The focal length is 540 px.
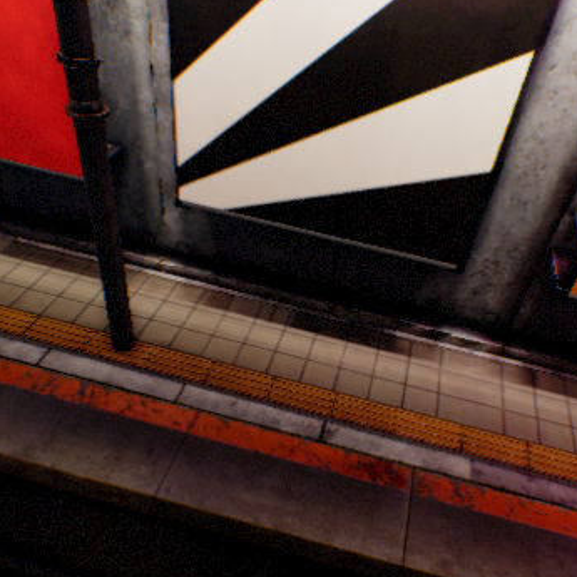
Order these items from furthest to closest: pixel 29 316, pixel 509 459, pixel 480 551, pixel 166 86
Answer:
1. pixel 29 316
2. pixel 166 86
3. pixel 509 459
4. pixel 480 551

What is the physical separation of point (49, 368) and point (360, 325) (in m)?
3.19

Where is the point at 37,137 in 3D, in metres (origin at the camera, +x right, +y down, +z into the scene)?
(-2.26, -1.35, 5.16)

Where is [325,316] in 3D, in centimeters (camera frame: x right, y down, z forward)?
(44, 34, 610)

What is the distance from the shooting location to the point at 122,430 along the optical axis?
4721 mm

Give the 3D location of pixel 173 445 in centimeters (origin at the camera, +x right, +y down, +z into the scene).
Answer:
(-97, 137, 463)

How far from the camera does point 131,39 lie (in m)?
5.07

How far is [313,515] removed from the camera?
4209mm

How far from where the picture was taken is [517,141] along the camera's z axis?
15.1ft

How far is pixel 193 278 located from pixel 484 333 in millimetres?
3410

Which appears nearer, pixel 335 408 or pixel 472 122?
pixel 472 122

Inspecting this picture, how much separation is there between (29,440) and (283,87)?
3.54 m

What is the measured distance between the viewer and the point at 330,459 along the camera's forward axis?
4.64m

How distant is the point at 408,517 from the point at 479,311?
2.47 meters

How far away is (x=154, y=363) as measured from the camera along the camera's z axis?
17.5 ft

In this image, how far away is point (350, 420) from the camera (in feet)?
16.2

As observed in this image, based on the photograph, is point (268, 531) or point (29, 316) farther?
point (29, 316)

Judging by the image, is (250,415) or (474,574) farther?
(250,415)

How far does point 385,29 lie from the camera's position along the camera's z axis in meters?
3.78

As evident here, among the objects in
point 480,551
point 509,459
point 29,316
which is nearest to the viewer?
point 480,551

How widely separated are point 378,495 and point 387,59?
3431mm

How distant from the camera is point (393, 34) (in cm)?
379

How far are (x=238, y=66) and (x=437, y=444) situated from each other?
3.65m
